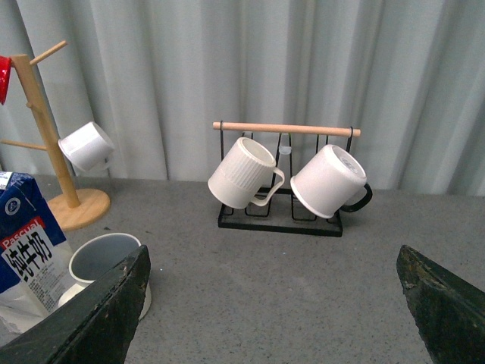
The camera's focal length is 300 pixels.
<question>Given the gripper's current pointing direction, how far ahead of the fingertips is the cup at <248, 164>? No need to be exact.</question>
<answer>About 35 cm.</answer>
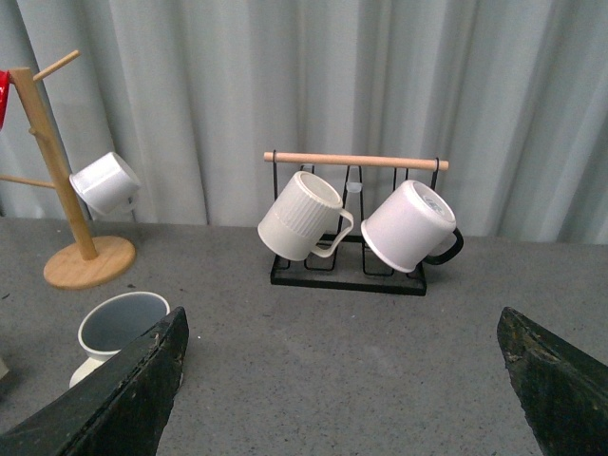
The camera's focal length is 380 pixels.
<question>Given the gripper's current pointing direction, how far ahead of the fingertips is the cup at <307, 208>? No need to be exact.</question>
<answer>About 35 cm.</answer>
